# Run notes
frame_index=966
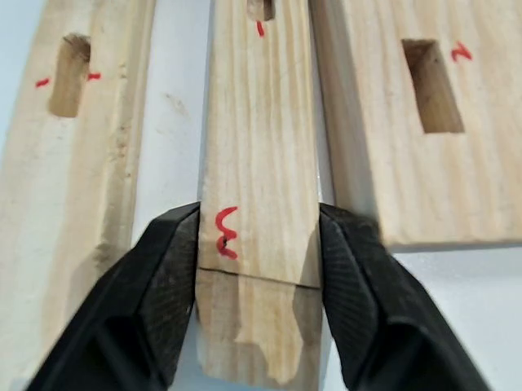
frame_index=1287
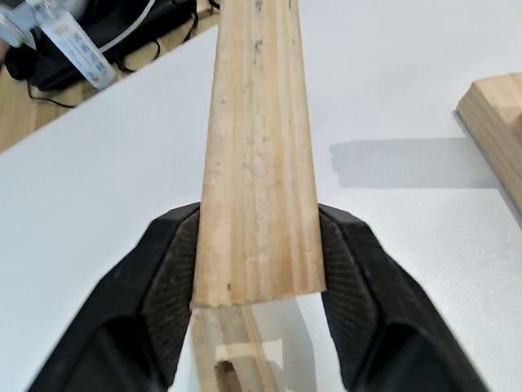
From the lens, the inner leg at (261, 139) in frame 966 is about 0.093 m away.
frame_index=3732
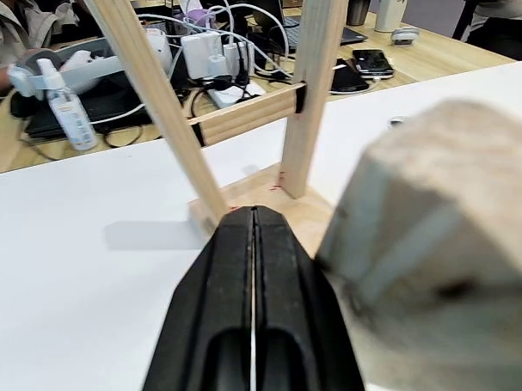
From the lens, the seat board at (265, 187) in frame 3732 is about 0.326 m away.
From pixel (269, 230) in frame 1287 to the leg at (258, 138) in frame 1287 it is 0.034 m.
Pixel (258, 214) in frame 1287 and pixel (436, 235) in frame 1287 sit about 0.130 m from each other.
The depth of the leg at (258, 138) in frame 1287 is 0.091 m.
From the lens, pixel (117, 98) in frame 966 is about 0.105 m away.
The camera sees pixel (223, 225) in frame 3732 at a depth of 0.080 m.
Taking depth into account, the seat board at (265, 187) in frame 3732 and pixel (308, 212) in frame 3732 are 0.066 m apart.
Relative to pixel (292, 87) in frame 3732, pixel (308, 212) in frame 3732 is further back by 0.052 m.
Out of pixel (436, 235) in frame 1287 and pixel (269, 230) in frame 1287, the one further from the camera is pixel (436, 235) in frame 1287.
